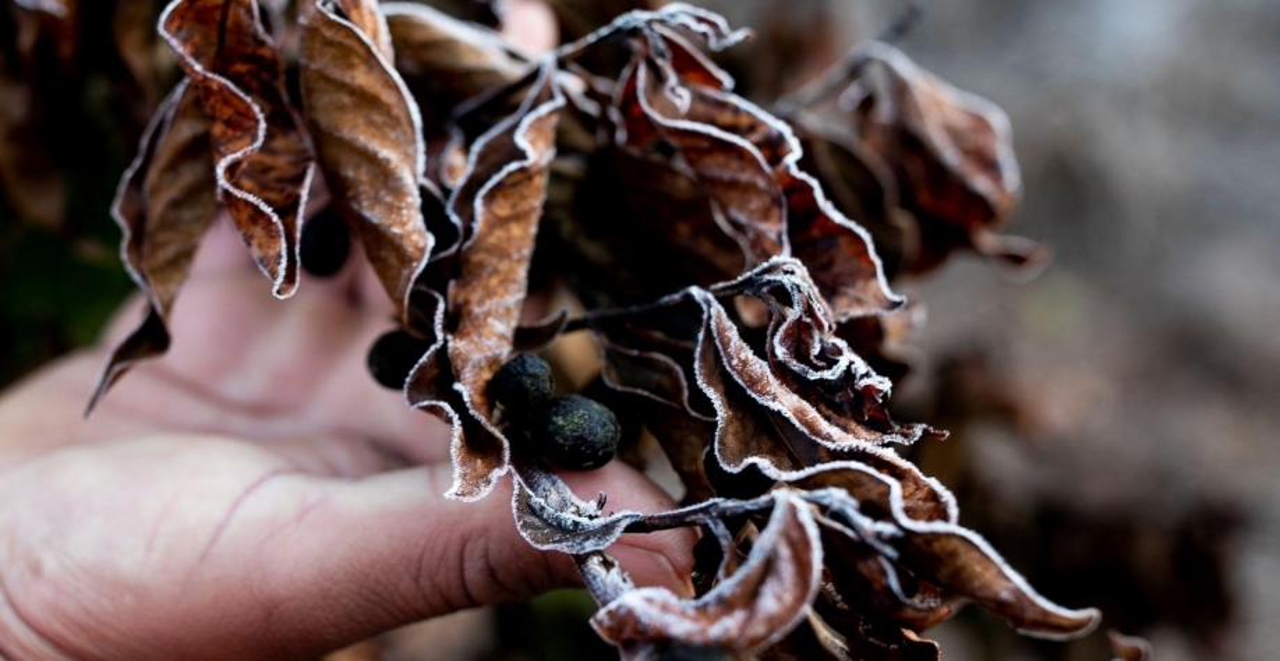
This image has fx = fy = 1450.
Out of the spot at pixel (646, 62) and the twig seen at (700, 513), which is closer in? The twig seen at (700, 513).
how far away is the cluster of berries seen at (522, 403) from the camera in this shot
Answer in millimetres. 245 millimetres.
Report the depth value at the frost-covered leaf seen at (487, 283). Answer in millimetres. 255 millimetres.
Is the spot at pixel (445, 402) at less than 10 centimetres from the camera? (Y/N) N.
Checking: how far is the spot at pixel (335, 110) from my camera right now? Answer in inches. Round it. 10 inches.
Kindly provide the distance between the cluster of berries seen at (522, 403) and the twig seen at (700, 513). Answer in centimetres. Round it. 4 centimetres.
